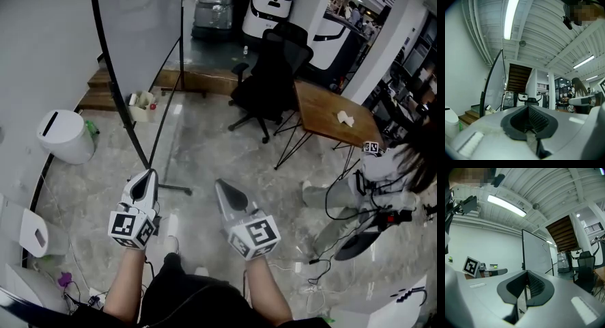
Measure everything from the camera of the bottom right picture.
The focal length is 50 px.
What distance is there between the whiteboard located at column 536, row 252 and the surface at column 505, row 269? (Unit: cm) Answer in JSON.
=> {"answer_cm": 78.9}
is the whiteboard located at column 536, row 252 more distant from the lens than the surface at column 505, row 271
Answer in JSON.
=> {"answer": true}
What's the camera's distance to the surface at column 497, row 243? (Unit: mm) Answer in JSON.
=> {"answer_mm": 1978}
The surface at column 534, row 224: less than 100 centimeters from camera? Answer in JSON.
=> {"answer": false}
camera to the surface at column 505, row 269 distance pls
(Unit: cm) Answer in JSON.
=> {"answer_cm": 19.3}
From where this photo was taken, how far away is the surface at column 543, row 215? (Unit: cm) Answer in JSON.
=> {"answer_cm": 150.4}
